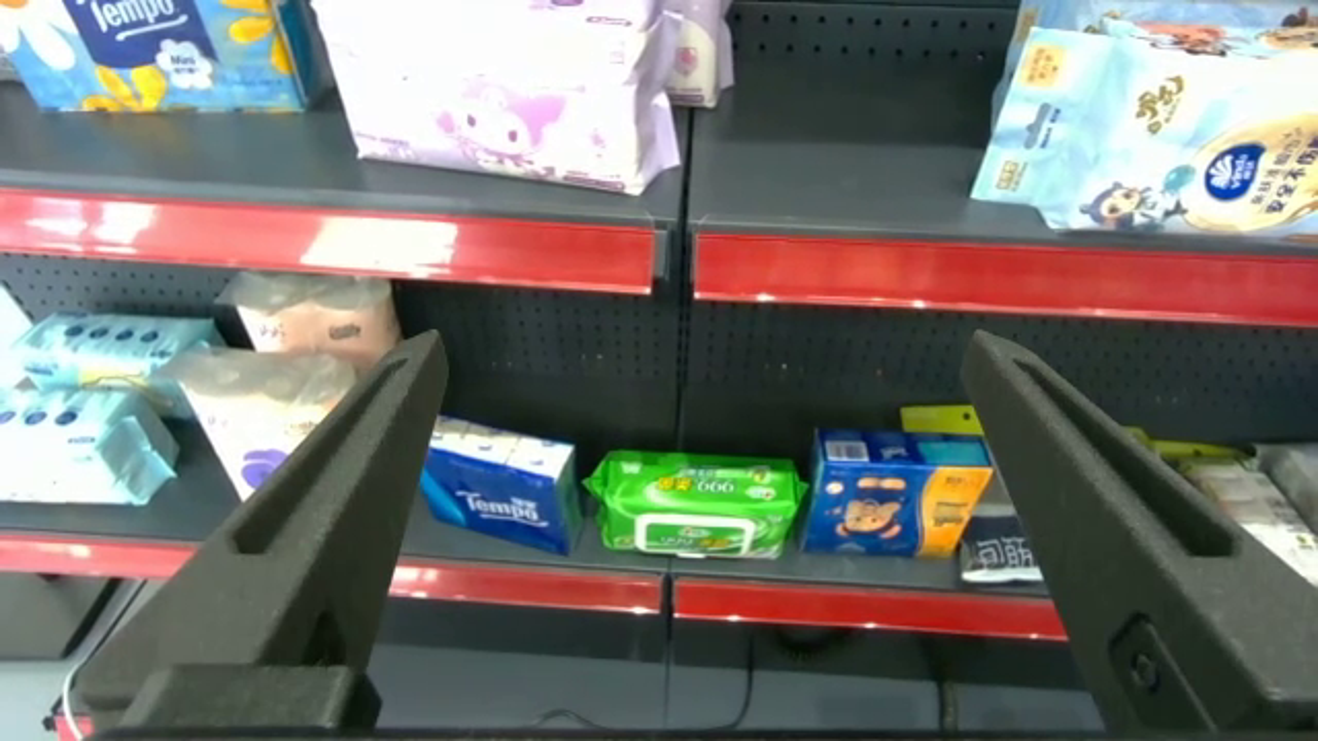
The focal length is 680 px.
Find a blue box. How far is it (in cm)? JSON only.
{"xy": [898, 486], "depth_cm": 62.6}
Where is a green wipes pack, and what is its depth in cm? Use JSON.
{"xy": [692, 505], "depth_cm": 62.3}
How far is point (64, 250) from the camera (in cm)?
42.5
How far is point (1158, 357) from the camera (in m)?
0.759
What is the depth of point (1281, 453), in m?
0.752
